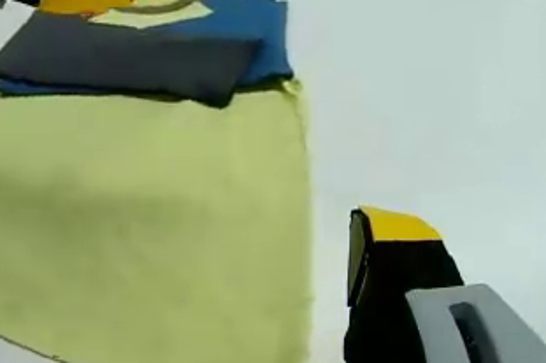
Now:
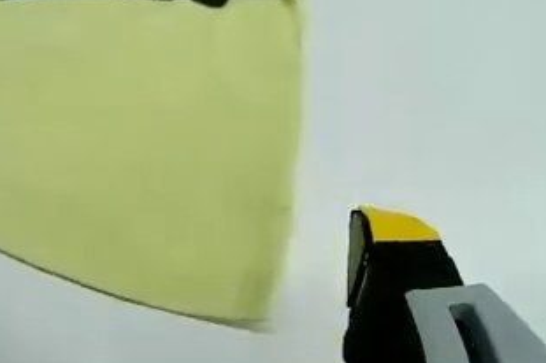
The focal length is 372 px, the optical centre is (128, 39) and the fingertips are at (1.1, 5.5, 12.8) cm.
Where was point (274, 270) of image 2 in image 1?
[292, 352]
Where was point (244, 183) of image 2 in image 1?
[260, 280]
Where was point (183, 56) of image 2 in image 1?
[194, 162]
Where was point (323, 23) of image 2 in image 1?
[323, 112]
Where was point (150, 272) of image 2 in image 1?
[170, 358]
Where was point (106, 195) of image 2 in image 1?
[128, 297]
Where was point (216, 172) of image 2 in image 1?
[234, 272]
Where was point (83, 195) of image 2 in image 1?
[105, 297]
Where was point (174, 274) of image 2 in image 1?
[193, 359]
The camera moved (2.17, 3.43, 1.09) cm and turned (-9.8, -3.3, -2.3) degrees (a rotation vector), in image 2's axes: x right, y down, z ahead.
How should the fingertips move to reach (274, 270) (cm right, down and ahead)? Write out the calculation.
In image 1: (292, 352)
Lens distortion: too large to triangulate
Depth by eye: about 13.3 cm
Right of the camera: about 6.5 cm
Down from the camera: about 10.3 cm
From the fingertips = (right, down, depth) - fingertips = (6.5, 10.3, 13.3) - (1.1, 5.5, 12.8) = (5.4, 4.8, 0.5) cm
Between the fingers? no
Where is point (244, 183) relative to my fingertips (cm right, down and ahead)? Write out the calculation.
In image 1: (260, 280)
Lens distortion: too large to triangulate
Depth by eye: about 17.2 cm
Right of the camera: about 5.9 cm
Down from the camera: about 7.3 cm
From the fingertips = (right, down, depth) - fingertips = (5.9, 7.3, 17.2) - (1.1, 5.5, 12.8) = (4.8, 1.8, 4.4) cm
Between the fingers? no
